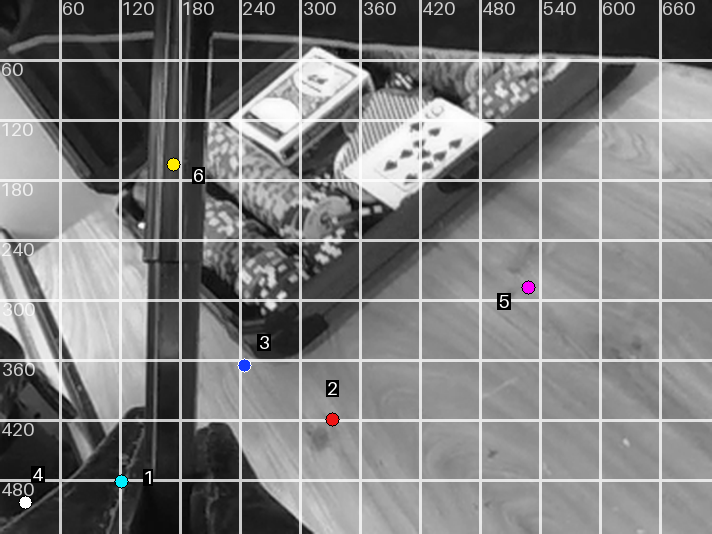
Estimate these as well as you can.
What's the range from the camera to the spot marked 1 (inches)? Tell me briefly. I'd estimate 4.0 inches.
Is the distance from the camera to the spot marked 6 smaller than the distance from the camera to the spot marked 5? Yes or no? yes
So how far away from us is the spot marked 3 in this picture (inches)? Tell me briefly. 21.1 inches.
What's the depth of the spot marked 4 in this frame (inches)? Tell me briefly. Maybe 19.1 inches.
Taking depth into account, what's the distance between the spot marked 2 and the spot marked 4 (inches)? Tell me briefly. Roughly 7.9 inches in a straight line.
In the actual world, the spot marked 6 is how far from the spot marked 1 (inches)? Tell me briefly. ~1.6 inches
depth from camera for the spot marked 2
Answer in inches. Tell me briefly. Somewhere near 19.1 inches.
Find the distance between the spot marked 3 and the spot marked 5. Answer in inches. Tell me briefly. Best guess: 7.2 inches.
